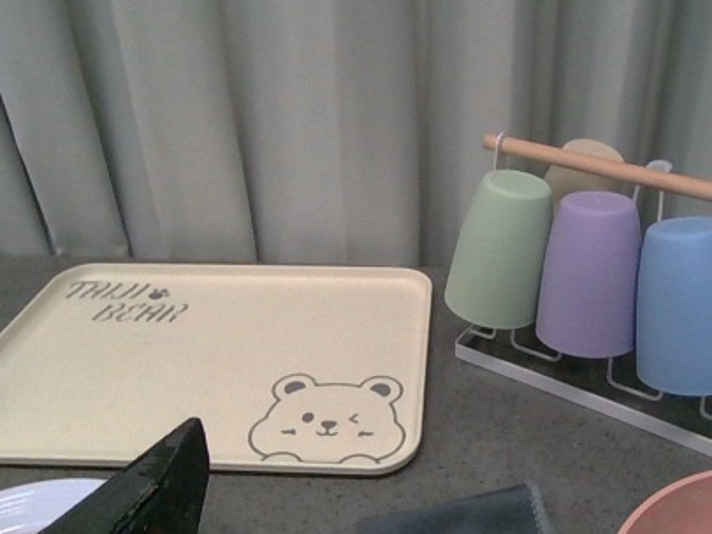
Before I do anything, I need to know how wide the purple cup located at column 586, row 304 is. Report lengths in cm. A rough figure will do.
Answer:
6
What length does the purple cup located at column 586, row 304 have in cm? A rough figure will do.
Answer:
12
From this vantage point, how far off is the blue cup located at column 695, row 350 in cm? A rough figure will do.
Answer:
46
